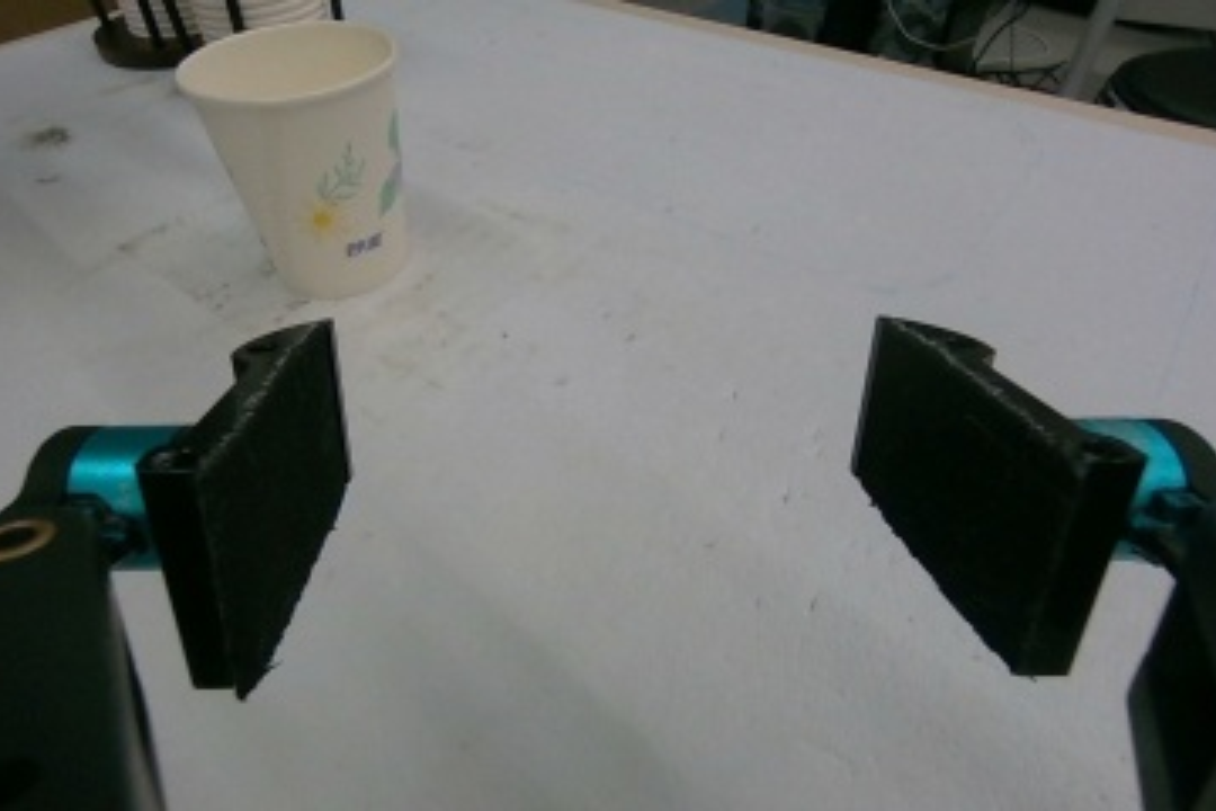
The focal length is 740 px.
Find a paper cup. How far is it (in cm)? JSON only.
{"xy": [336, 241], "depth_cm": 26.3}
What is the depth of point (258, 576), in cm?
8.1
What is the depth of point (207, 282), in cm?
29.2
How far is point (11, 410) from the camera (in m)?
0.245
